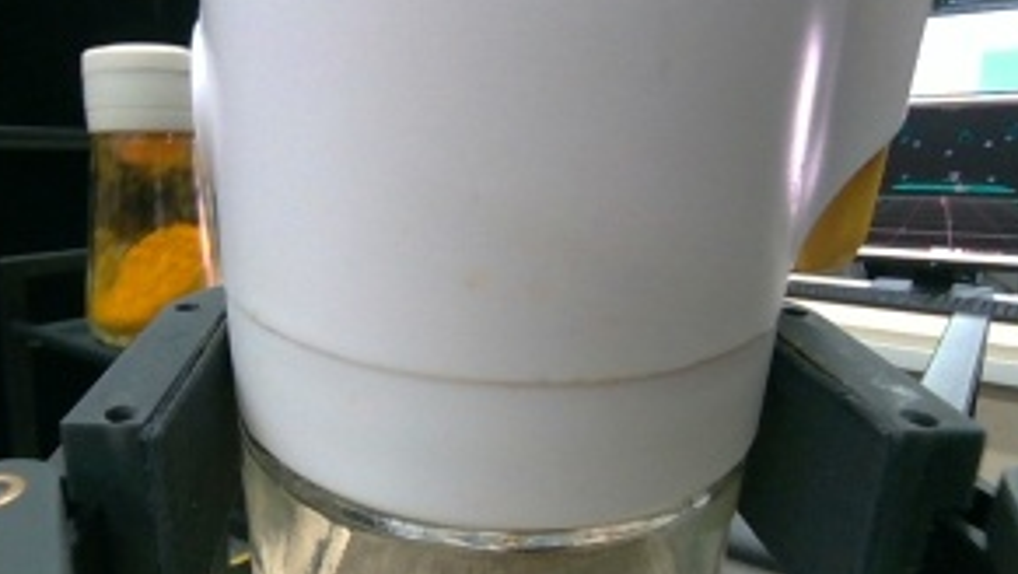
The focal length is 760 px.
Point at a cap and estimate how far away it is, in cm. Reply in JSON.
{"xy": [138, 96], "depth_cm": 29.8}
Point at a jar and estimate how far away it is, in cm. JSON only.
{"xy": [148, 239], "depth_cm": 30.8}
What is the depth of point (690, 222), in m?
0.061
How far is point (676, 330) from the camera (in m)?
0.065
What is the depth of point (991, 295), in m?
1.435
